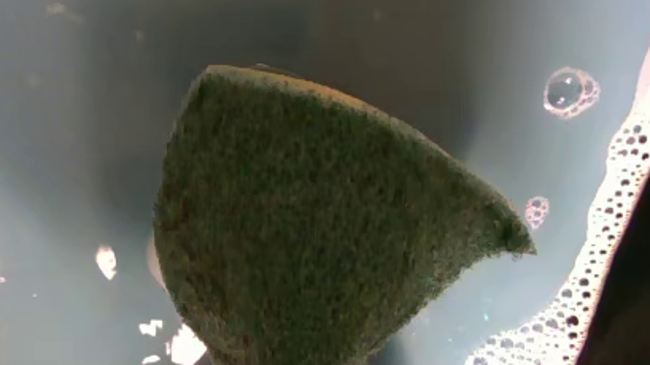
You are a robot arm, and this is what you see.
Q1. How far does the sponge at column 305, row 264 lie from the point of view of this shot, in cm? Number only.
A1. 8.2

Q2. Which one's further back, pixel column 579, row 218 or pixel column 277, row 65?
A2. pixel column 579, row 218

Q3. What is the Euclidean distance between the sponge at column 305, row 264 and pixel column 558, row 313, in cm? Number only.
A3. 7.8

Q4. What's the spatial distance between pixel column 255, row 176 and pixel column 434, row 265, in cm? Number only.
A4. 3.3

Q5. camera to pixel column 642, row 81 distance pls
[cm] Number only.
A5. 11.6

